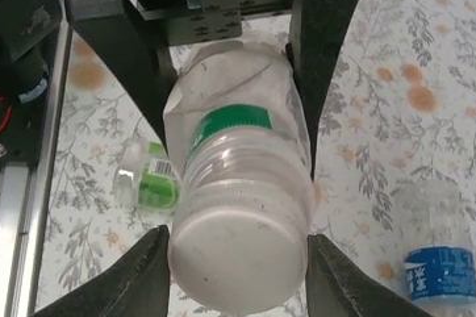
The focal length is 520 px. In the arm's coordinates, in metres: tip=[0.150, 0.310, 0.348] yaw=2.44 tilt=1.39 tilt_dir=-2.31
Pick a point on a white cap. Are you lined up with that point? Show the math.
White cap: pixel (238, 240)
Spot straight below the gripper: (239, 244)
Gap right in the picture: about -0.002 m
Gap up in the picture: about -0.002 m
Picture right, in the arm's axes = (cos(yaw), sin(yaw)) = (cos(2.44), sin(2.44)) = (-0.764, 0.645)
Picture up, in the arm's axes = (-sin(yaw), cos(yaw)) = (-0.645, -0.764)
Move = gap right * picture right + gap up * picture up = -0.002 * (-0.764, 0.645) + (-0.002) * (-0.645, -0.764) = (0.003, 0.000) m
Target = tip + move = (0.150, 0.310) + (0.003, 0.000) = (0.153, 0.310) m
Length of the move = sqrt(0.003^2 + 0.000^2) = 0.003 m
Lined up (within 0.02 m)? 0.003 < 0.02, so yes
